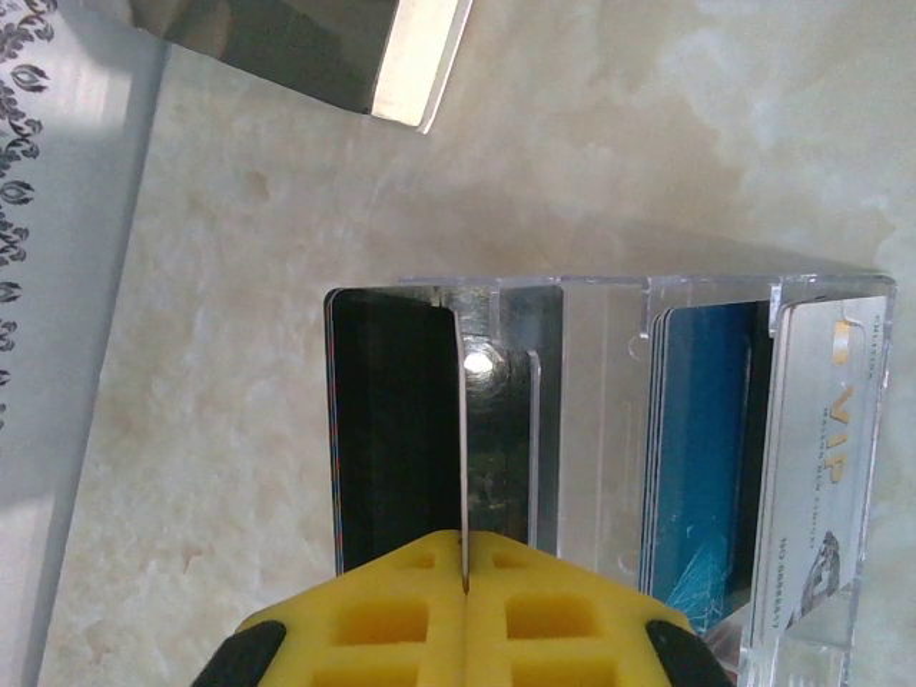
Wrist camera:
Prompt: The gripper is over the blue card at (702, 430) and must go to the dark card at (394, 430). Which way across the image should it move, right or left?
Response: left

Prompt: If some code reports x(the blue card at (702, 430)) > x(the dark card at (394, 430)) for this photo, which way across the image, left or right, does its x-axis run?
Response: right

